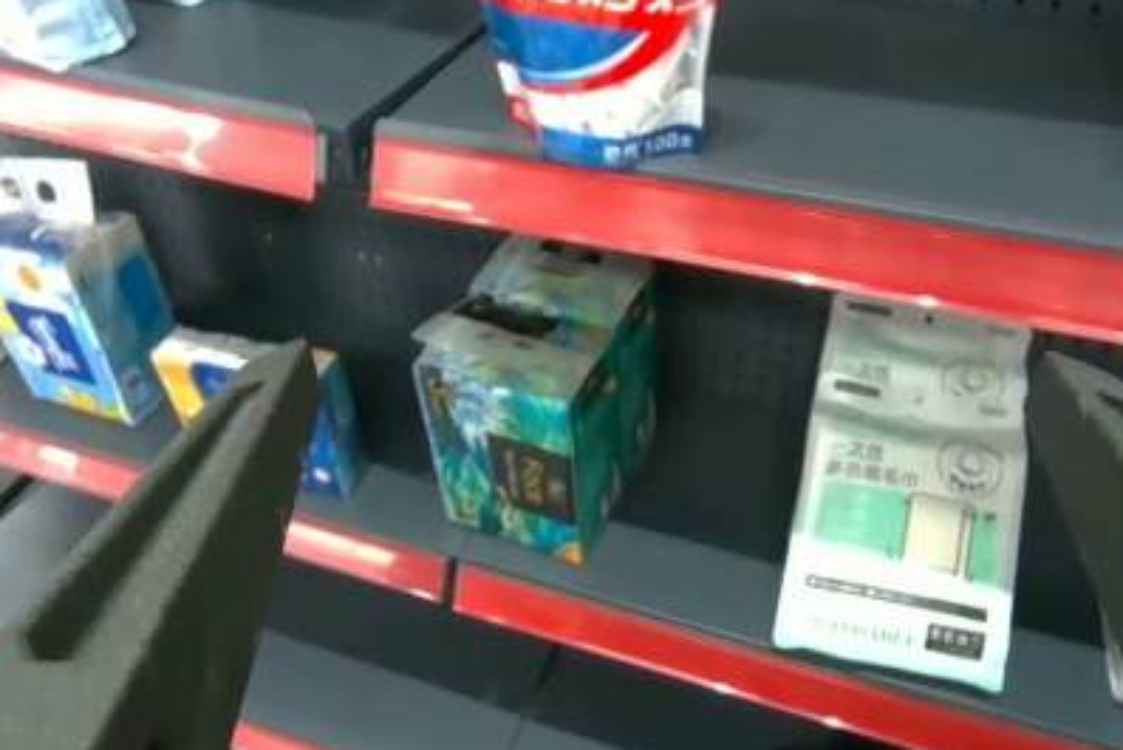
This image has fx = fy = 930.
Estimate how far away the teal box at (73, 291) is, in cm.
79.8
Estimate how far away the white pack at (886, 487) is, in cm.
69.5
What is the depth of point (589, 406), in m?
0.687
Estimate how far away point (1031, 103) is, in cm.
54.7
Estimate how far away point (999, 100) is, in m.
0.551
